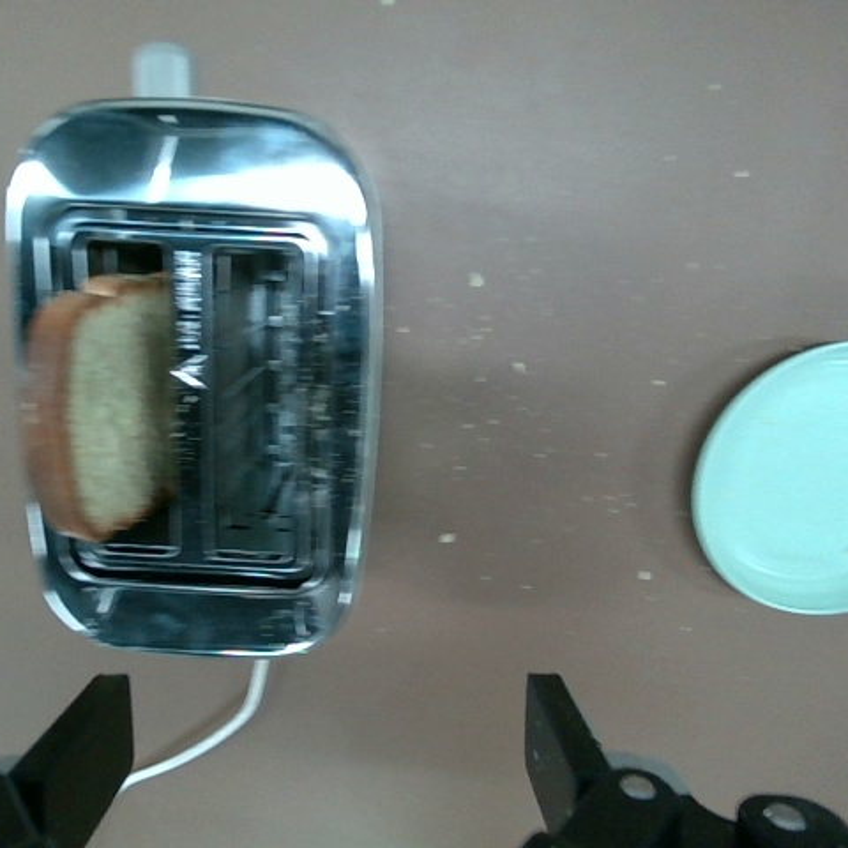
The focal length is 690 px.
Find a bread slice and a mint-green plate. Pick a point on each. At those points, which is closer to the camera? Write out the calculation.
Bread slice: pixel (98, 393), depth ≈ 26.5 cm
Mint-green plate: pixel (813, 481), depth ≈ 48.7 cm
Compare the depths: 26.5 < 48.7
Closer: bread slice
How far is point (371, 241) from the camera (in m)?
0.279
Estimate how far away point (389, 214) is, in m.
0.447
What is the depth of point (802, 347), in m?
0.467
